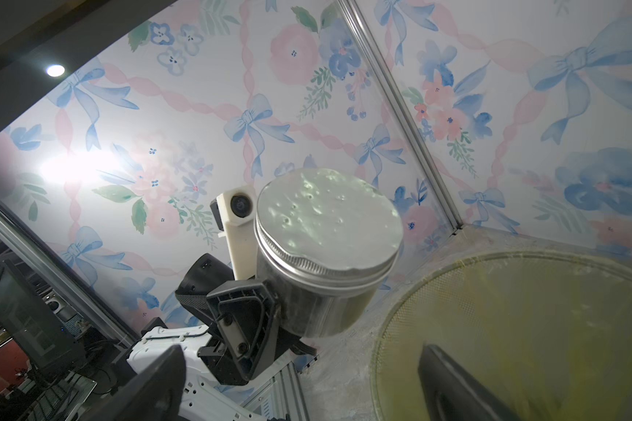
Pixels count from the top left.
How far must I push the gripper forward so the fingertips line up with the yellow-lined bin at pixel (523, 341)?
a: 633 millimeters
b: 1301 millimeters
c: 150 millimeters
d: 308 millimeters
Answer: c
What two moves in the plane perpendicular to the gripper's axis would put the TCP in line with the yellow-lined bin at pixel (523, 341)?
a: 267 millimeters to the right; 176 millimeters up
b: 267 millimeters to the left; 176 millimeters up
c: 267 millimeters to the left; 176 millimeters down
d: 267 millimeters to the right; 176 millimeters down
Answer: d
